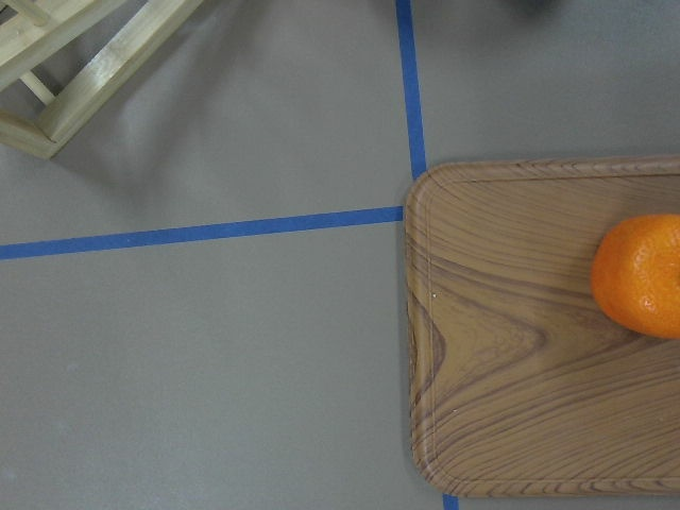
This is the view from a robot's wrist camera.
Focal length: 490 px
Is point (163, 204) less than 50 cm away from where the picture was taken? Yep.
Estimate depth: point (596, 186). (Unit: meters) 0.314 m.
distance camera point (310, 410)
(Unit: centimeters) 33.4 cm.
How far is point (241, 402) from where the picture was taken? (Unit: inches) 13.2 in.
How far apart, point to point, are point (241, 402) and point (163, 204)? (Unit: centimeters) 14.6 cm.
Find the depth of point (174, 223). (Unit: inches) 13.4 in.
